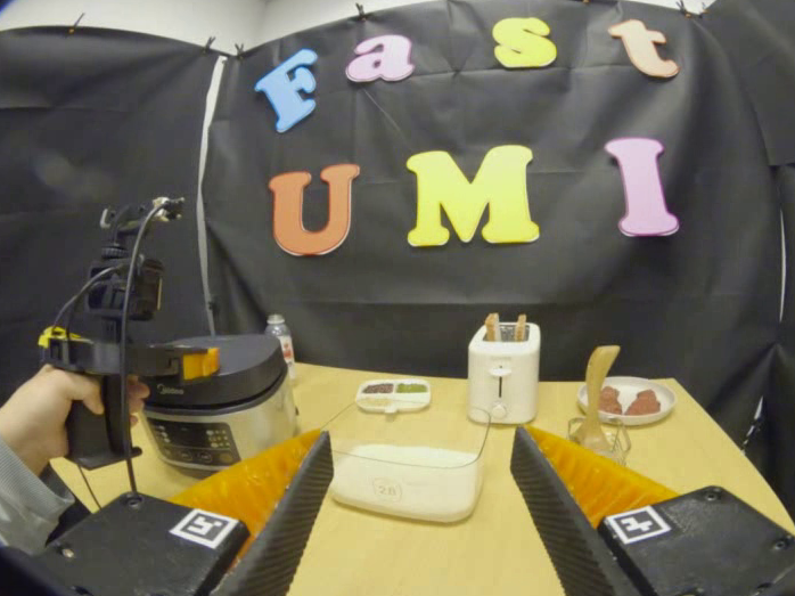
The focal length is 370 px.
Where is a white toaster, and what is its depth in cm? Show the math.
Position in the image: (499, 360)
Edges: (468, 373), (538, 373)
Size in pixels = 538 − 468 = 70 px
Actual size ≈ 12.5 cm
Depth = focal length × actual size ÷ size in pixels = 370 × 12.5 ÷ 70 = 66.1 cm
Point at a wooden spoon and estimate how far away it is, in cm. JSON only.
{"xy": [590, 437], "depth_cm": 37.6}
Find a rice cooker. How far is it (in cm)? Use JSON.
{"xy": [221, 417], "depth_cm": 39.4}
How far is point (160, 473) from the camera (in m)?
0.395
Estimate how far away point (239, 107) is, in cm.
113.4
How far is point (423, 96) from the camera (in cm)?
98.0
